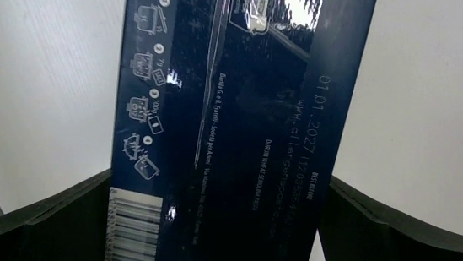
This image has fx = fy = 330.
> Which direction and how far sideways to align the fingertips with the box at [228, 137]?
right by 0.6 centimeters
